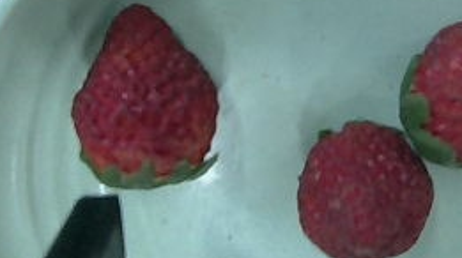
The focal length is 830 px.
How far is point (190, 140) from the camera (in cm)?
17.4
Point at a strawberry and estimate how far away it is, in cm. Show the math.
Location: (146, 103)
Opposite edges: (144, 6), (144, 186)
Size in the image = 186 − 6 = 180 px
True size ≈ 3.8 cm
Distance from the camera = focal length × true size ÷ size in the image = 830 × 3.8 ÷ 180 = 17.5 cm
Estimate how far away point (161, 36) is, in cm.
17.6
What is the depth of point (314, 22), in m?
0.19
